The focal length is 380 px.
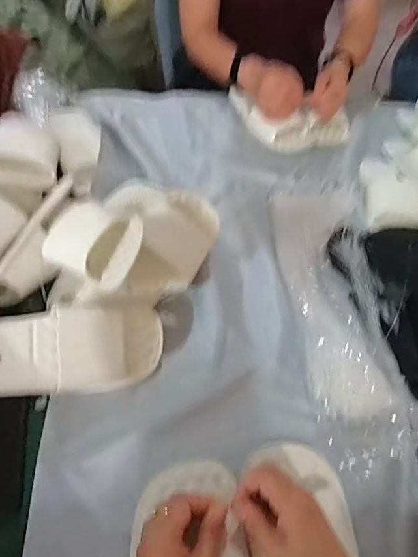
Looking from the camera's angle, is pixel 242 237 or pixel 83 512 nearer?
pixel 83 512

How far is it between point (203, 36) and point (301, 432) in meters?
0.852

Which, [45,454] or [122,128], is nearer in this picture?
[45,454]

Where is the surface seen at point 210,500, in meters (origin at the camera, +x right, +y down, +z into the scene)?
(0.003, 0.199, 0.324)

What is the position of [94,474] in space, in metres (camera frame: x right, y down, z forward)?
(-0.120, 0.211, 0.403)

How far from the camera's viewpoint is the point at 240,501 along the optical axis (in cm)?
32.1

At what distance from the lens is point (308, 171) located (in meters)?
0.707

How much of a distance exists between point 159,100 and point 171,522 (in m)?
0.806

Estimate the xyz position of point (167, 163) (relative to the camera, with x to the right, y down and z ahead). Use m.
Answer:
(-0.066, -0.197, 0.721)

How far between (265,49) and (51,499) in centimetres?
104.2

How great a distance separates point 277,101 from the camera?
766mm

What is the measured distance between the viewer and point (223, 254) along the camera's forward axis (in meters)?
0.596

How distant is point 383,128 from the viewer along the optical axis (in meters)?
0.882

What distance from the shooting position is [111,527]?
377 millimetres

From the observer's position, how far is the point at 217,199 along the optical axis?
27.33 inches

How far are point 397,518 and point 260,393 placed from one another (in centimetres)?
20.2

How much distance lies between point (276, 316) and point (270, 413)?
138mm

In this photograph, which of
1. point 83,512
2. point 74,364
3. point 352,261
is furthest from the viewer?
point 352,261

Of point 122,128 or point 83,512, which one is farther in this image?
point 122,128

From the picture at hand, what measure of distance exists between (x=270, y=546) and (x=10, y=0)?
2133 mm

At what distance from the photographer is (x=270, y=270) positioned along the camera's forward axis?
22.90 inches

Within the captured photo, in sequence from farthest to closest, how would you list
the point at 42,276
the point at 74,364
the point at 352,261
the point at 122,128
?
the point at 122,128 → the point at 352,261 → the point at 42,276 → the point at 74,364

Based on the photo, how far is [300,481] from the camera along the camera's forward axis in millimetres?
382
